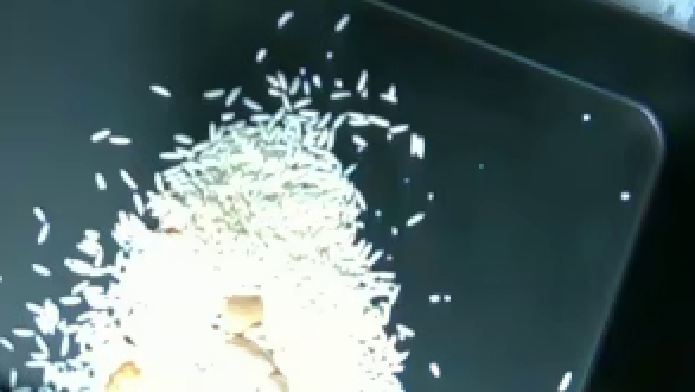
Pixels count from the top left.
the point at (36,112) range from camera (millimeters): 231
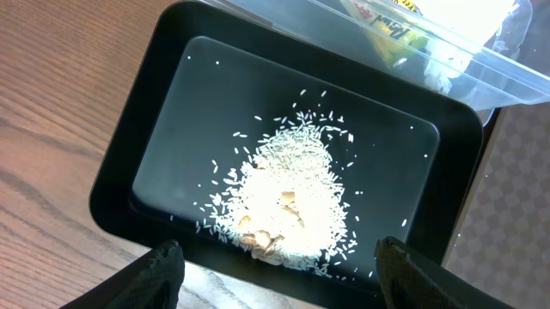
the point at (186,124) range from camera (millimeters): 245
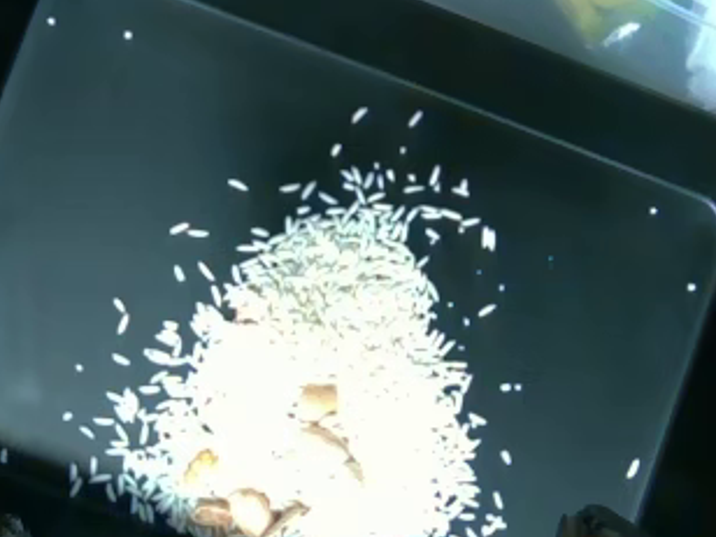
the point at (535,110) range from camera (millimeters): 253
